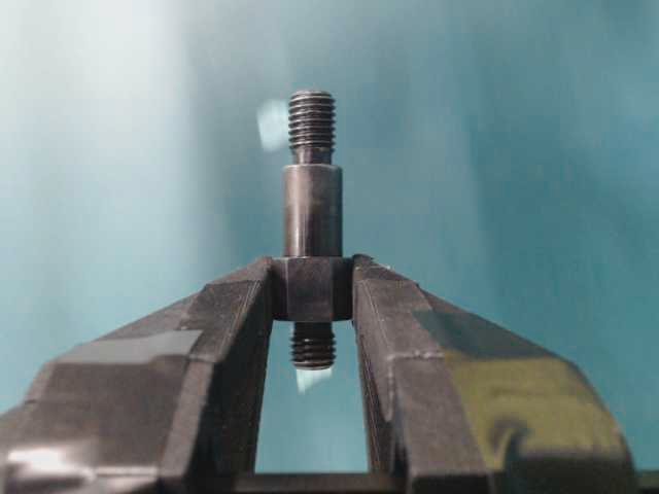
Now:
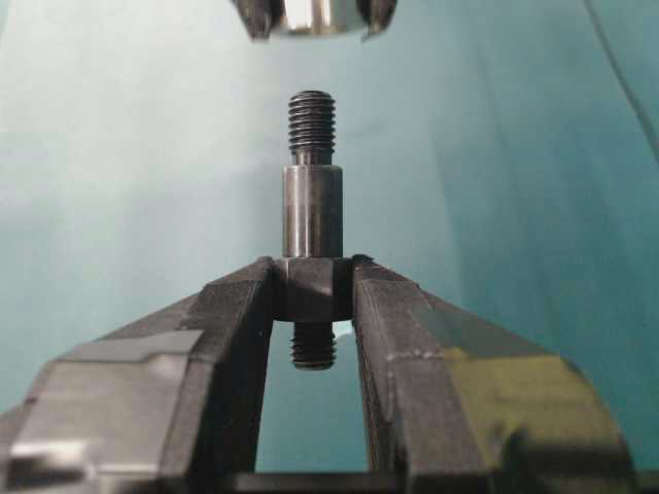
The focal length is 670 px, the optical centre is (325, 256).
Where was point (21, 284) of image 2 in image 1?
out of view
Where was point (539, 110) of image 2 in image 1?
out of view
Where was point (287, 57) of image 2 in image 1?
out of view
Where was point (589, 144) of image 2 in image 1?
out of view
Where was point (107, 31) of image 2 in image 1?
out of view
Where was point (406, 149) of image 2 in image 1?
out of view
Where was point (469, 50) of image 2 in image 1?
out of view
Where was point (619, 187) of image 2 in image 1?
out of view
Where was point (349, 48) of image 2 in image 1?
out of view
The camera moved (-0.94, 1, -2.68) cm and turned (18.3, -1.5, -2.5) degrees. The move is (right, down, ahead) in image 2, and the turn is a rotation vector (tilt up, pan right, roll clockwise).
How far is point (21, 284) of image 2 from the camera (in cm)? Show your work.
Same point in image 1: out of view, so can't triangulate
Depth ≈ 28.8 cm
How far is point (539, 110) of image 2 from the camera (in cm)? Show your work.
Same point in image 1: out of view, so can't triangulate
Depth ≈ 30.0 cm
